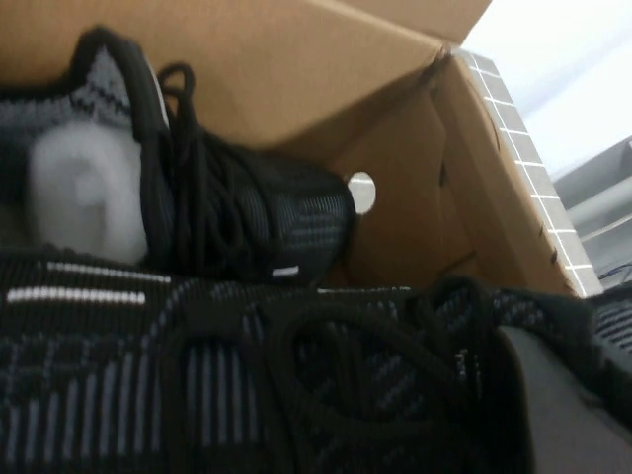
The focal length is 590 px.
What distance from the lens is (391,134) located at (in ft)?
1.005

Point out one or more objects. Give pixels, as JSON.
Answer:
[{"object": "box wall", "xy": [296, 69]}]

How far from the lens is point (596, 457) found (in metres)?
0.048

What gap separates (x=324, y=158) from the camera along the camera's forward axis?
337mm

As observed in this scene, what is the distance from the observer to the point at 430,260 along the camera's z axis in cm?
28.9

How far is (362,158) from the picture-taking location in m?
0.323

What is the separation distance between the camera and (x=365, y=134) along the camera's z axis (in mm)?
320
